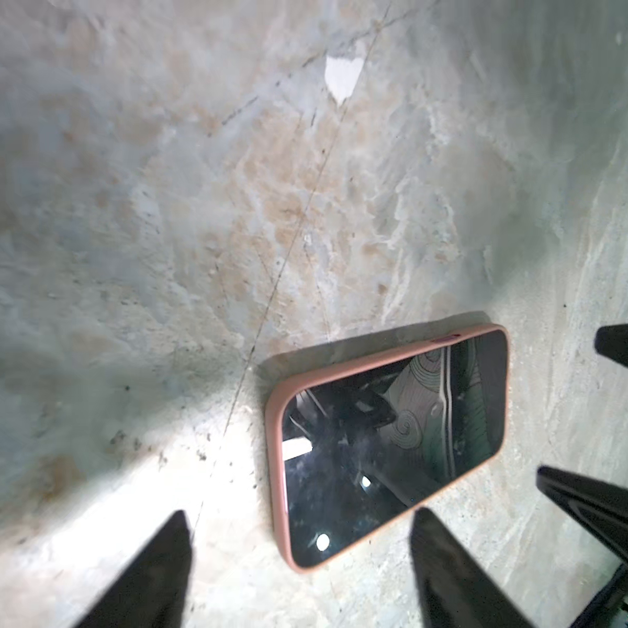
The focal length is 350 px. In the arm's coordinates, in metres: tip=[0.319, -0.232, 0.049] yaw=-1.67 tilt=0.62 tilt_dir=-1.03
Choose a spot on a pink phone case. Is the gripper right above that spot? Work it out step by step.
Pink phone case: at (276, 451)
Spot straight below the gripper: (237, 457)
Error right in the image: about 0.011 m
Error up in the image: about 0.004 m
Image right, in the arm's axes = (cos(yaw), sin(yaw)) = (cos(-1.67), sin(-1.67)) = (-0.099, -0.995)
Image up, in the arm's axes = (-sin(yaw), cos(yaw)) = (0.995, -0.099)
Move = error right * image right + error up * image up = 0.011 * (-0.099, -0.995) + 0.004 * (0.995, -0.099) = (0.003, -0.011) m
Target = tip + move = (0.319, -0.232) + (0.003, -0.011) = (0.322, -0.243) m
Distance to move = sqrt(0.003^2 + (-0.011)^2) = 0.011 m
Lined up (within 0.02 m)? 0.011 < 0.02, so yes
